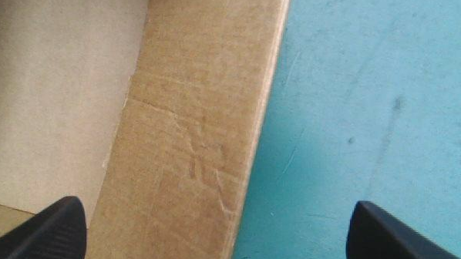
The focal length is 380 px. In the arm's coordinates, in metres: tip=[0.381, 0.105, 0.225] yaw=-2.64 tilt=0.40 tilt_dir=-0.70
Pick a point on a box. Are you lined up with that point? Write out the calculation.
Box: pixel (153, 147)
Where the gripper would land: (227, 206)
Offset right in the image ≈ -0.042 m
Offset up in the image ≈ 0.021 m
Image right, in the arm's axes = (cos(yaw), sin(yaw)) = (cos(-2.64), sin(-2.64)) = (-0.877, -0.481)
Image up, in the arm's axes = (-sin(yaw), cos(yaw)) = (0.481, -0.877)
Move = offset right × image right + offset up × image up = -0.042 × (-0.877, -0.481) + 0.021 × (0.481, -0.877) = (0.047, 0.002) m
New position = tip + move = (0.381, 0.105) + (0.047, 0.002) = (0.428, 0.107) m
Distance to move = √(0.047² + 0.002²) = 0.047 m
Lined up (within 0.02 m)? 0.047 ≥ 0.02, so no
